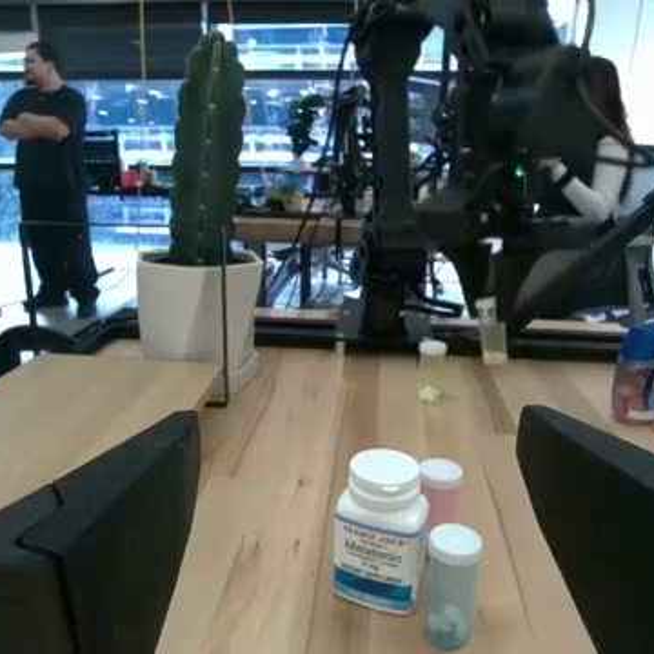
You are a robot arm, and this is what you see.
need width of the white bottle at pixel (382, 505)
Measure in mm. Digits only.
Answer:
48
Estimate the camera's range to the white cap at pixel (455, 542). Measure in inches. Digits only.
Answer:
11.7
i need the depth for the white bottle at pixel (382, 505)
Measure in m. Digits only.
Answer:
0.312
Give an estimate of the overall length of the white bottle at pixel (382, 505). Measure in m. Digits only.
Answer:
0.089
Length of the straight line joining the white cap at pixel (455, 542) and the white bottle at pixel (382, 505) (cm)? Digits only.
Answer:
4.1
